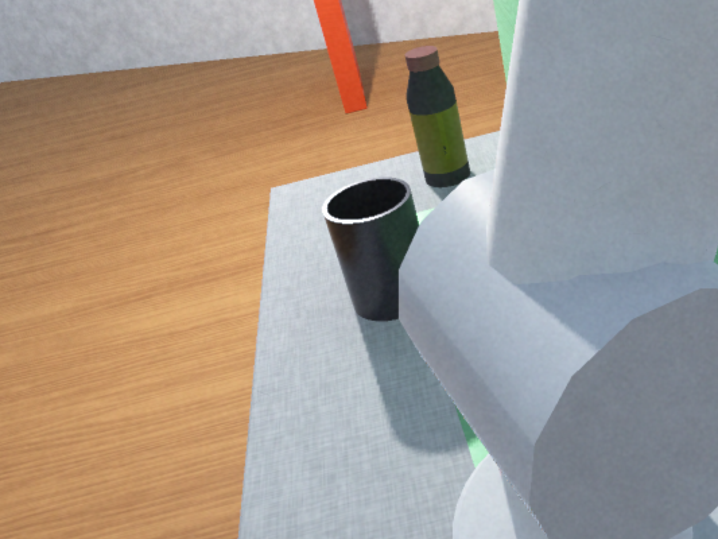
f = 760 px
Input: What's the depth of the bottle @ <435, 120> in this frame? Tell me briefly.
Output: Its depth is about 68.9 cm.
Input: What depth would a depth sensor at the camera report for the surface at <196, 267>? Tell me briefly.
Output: Somewhere near 224.3 cm.
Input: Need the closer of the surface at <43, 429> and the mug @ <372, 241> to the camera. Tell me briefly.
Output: That's the mug @ <372, 241>.
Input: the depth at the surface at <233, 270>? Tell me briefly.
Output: The depth is 217.3 cm.
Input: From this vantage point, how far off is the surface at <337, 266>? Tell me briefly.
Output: Approximately 65.4 cm.
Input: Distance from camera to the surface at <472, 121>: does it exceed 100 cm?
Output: yes
